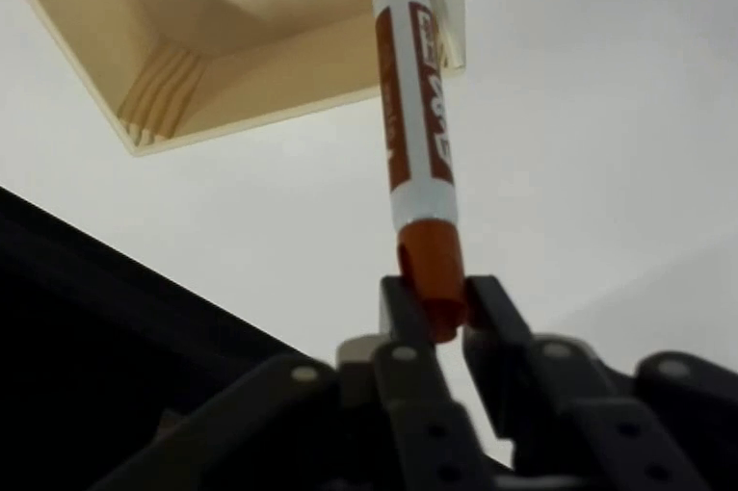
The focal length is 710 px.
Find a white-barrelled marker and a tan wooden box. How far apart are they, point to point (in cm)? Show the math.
White-barrelled marker: pixel (413, 100), depth ≈ 19.0 cm
Tan wooden box: pixel (294, 75), depth ≈ 26.7 cm
Difference across the image ≈ 4.2 cm
Depth difference = 26.7 - 19.0 = 7.7 cm
Total distance = √(difference across the image² + depth difference²) = √(4.2² + 7.7²) = 8.8 cm
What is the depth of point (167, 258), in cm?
41.6
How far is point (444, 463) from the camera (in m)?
0.091
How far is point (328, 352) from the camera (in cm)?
45.9
